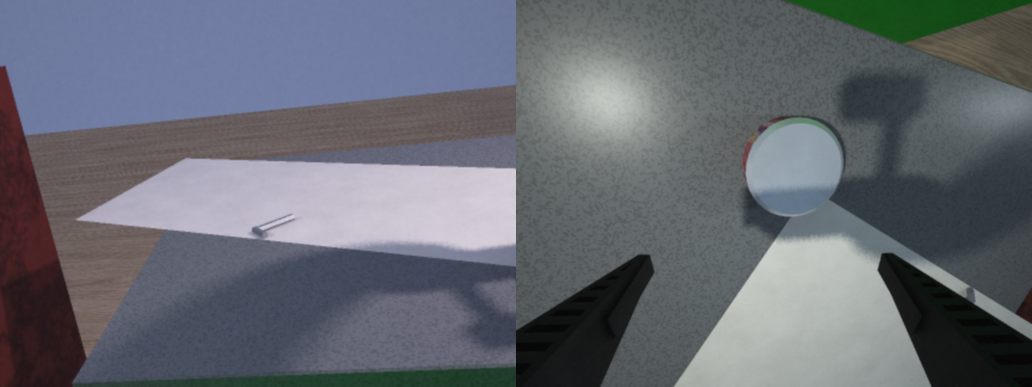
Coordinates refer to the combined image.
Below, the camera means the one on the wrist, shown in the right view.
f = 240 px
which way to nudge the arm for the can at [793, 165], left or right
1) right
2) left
1) right
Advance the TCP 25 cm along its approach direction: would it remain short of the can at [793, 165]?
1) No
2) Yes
1) No
